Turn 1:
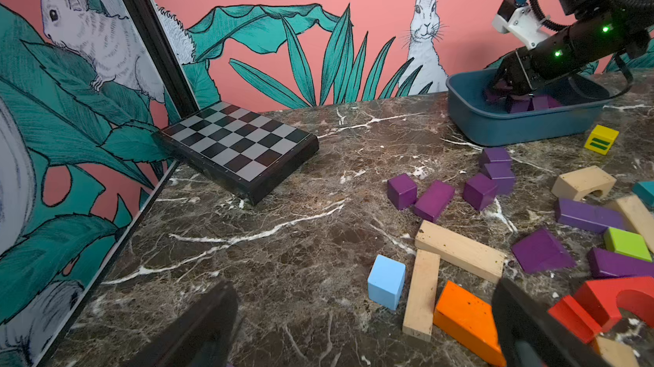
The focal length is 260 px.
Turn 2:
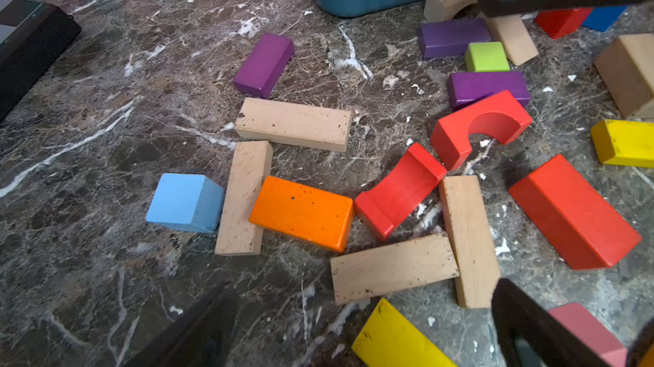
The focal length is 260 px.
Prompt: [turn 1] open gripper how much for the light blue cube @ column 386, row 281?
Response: approx. 0.032 m

